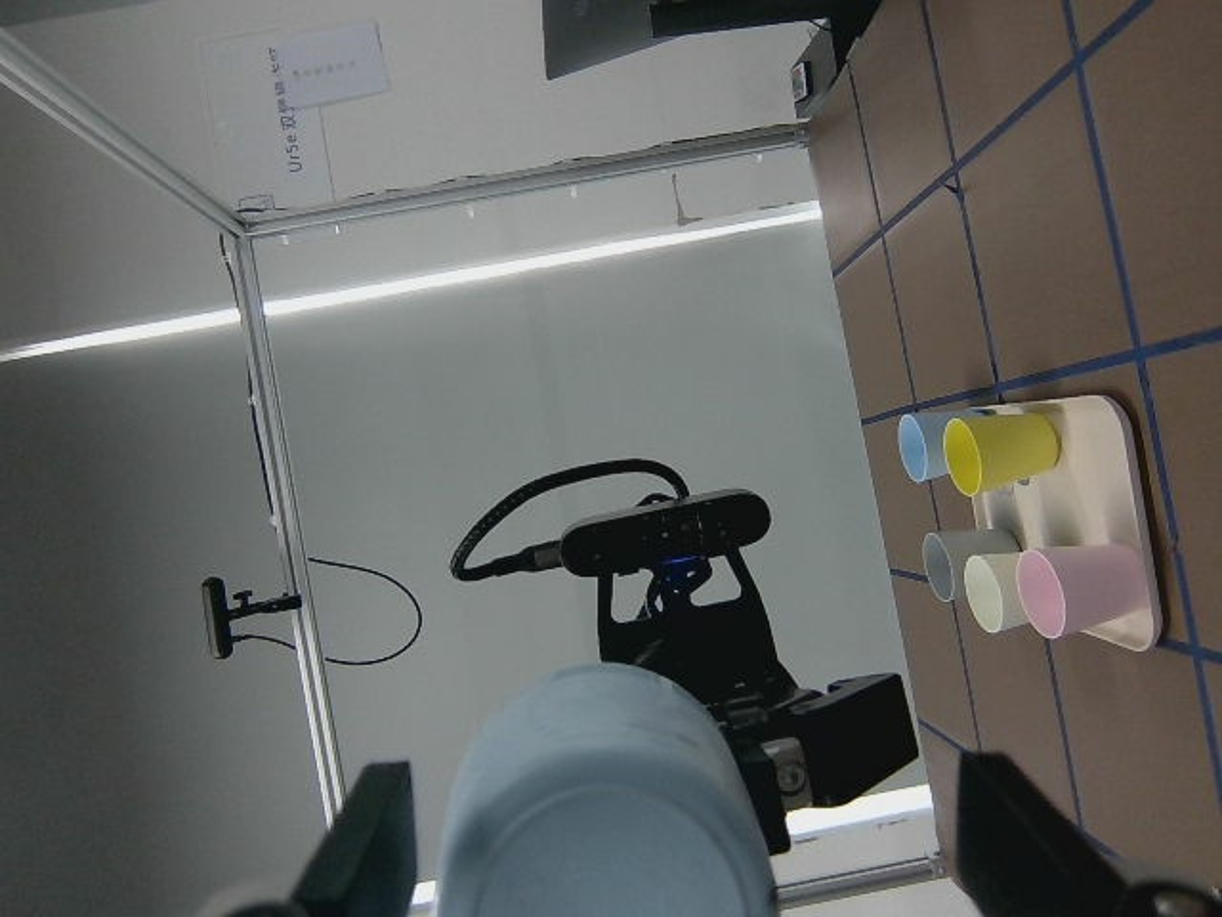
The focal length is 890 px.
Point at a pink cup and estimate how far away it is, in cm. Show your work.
Position in the image: (1072, 587)
Opposite edges: (1078, 547), (1088, 627)
Apparent span = √((1088 − 1078)² + (627 − 547)²) = 81 px
Physical span ≈ 6.6 cm
Distance from the camera = focal length × physical span / apparent span = 890 × 6.6 / 81 = 72.5 cm
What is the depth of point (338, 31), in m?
2.51
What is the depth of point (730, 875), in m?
0.15
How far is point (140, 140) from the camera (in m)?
1.07
